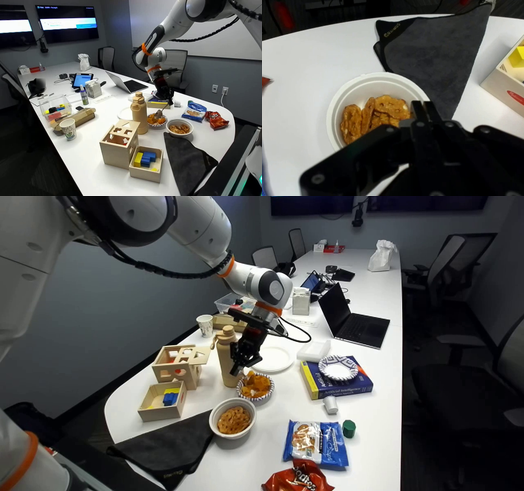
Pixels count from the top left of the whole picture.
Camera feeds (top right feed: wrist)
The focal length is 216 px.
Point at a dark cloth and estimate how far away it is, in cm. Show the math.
Position in the image: (433, 48)
Edge pixels: (376, 28), (473, 62)
Span in the image = √((473 − 376)² + (62 − 28)²) = 103 px
Actual span ≈ 20.9 cm
Depth = focal length × actual span ÷ span in the image = 216 × 20.9 ÷ 103 = 43.8 cm
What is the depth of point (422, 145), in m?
0.10
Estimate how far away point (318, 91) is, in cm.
38.6
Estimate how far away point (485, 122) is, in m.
0.38
